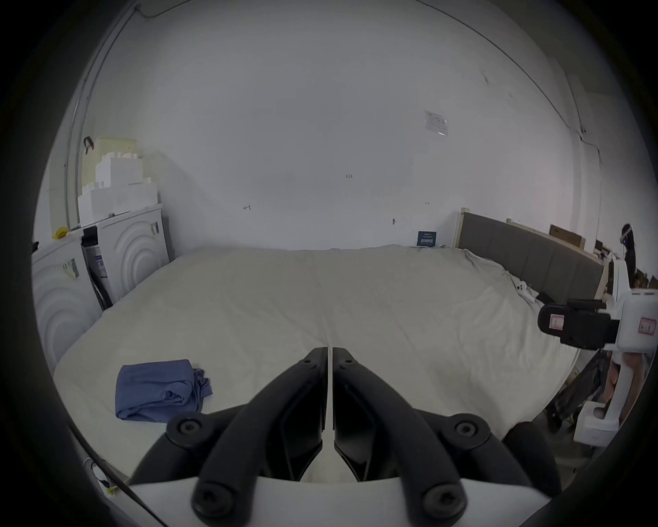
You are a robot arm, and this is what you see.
How far does the spot at (358, 196) lie from the point of view of this shot, in inches? No need to be exact.
=> About 47 inches.
How far does the spot at (326, 241) lie from the point of view of this shot, in inches? No need to be exact.
=> About 50 inches.
How far does the spot at (207, 177) lie from the point of view of this shot, in inches? No need to be exact.
=> About 40 inches.
How far does the spot at (279, 385) lie from the point of view of this shot, in inches? No need to be exact.
=> About 3 inches.
How far does the spot at (236, 151) lie from the point of view of this shot, in inches? No need to be exact.
=> About 39 inches.
How far does the spot at (227, 129) lie from the point of view of this shot, in inches? No need to be exact.
=> About 36 inches.
Measure the spot at (358, 196) to the spot at (207, 177), straight line. Answer in inches. No need to be exact.
=> That's roughly 39 inches.
